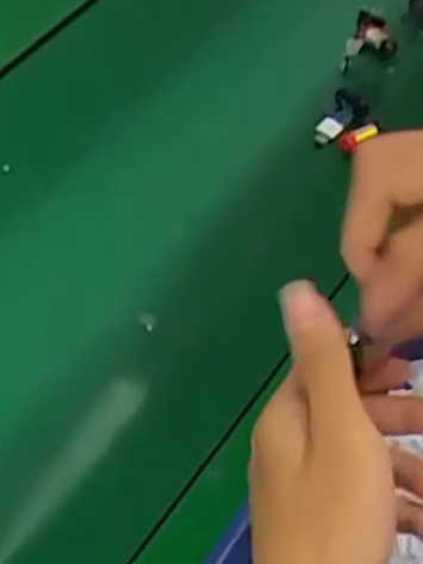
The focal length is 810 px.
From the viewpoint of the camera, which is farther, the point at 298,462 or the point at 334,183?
the point at 334,183

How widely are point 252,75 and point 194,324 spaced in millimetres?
555

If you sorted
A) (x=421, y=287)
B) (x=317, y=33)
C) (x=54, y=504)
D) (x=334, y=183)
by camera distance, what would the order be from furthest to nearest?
(x=317, y=33), (x=54, y=504), (x=334, y=183), (x=421, y=287)

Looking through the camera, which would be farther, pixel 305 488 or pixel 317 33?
pixel 317 33

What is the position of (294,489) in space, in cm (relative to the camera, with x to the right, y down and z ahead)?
(2.8, 7.0, 26.9)

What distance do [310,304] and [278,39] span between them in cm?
107.8

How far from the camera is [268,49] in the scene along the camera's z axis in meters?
1.302

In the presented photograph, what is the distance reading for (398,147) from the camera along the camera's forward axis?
11.75 inches

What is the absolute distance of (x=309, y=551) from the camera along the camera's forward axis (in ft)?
0.861

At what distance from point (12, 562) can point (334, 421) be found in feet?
2.494

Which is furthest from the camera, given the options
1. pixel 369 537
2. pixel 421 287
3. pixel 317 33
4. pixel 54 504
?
pixel 317 33

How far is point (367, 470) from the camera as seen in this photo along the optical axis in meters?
0.269

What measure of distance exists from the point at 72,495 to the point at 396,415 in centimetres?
70.0

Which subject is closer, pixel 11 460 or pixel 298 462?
pixel 298 462

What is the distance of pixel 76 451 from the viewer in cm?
94.3

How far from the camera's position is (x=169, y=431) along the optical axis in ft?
3.259

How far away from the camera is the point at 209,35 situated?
1.172 metres

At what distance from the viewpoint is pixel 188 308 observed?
0.881 metres

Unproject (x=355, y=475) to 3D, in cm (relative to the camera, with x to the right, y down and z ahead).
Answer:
(4.9, 6.5, 26.8)

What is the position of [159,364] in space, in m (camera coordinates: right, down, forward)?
(-0.059, 0.095, 0.940)

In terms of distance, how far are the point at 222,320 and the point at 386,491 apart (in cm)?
65.0

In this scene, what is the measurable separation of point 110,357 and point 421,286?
2.132ft

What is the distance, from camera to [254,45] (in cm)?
127.6
